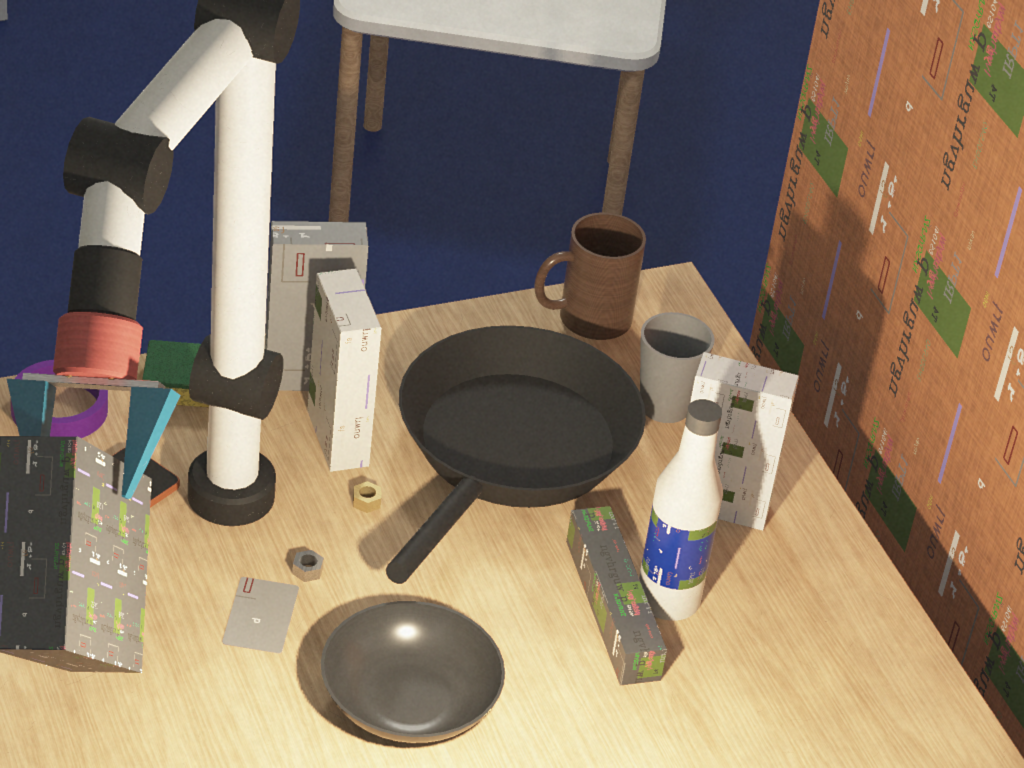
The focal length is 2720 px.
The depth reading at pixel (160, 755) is 2.30 meters.
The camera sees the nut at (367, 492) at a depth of 2.56 meters.
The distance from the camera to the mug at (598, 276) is 2.73 meters.
